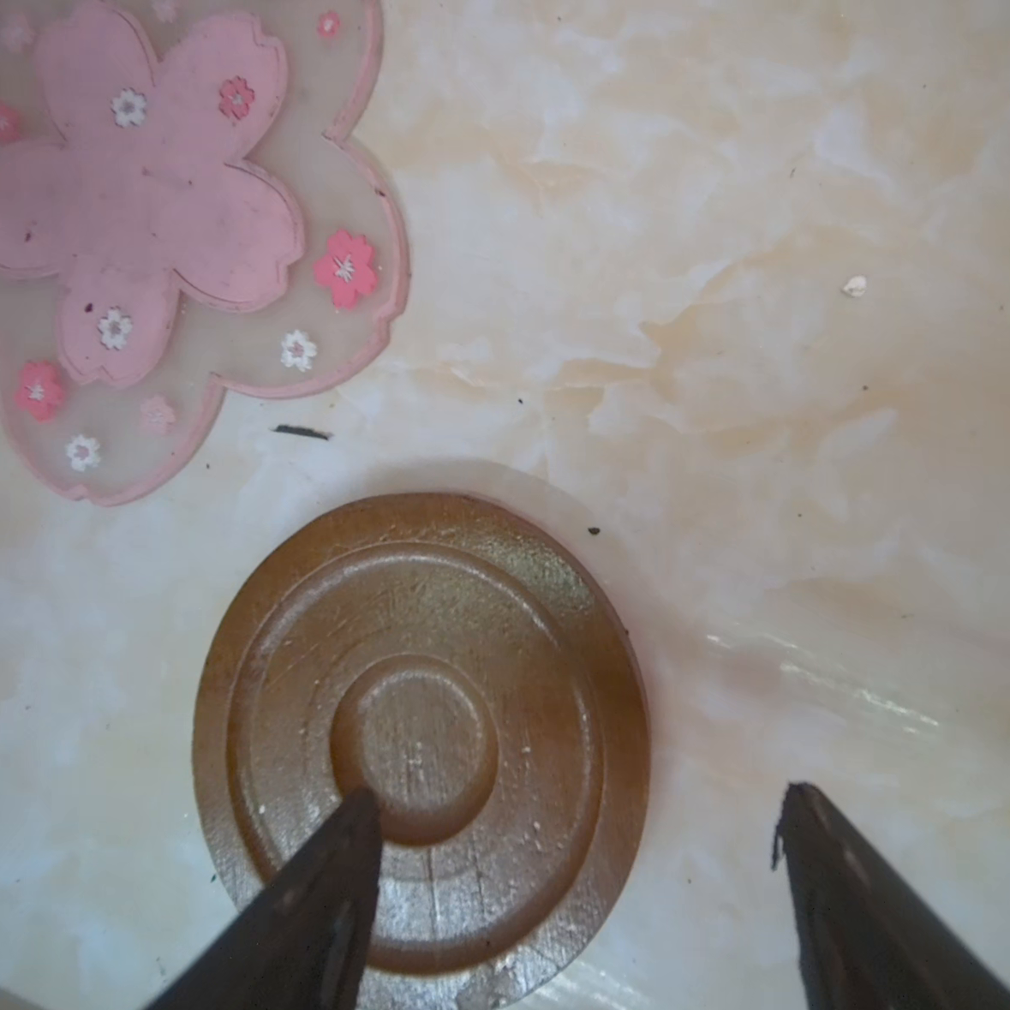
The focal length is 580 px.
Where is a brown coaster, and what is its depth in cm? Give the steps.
Location: (423, 755)
Opposite edges: (240, 591), (612, 904)
Size in the image = √((612 − 240)² + (904 − 591)²) = 486 px
Real size ≈ 11.4 cm
Depth = focal length × real size / size in the image = 580 × 11.4 / 486 = 13.6 cm
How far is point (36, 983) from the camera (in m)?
0.151
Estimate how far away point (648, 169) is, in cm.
14.3
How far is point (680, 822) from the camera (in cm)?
13.4
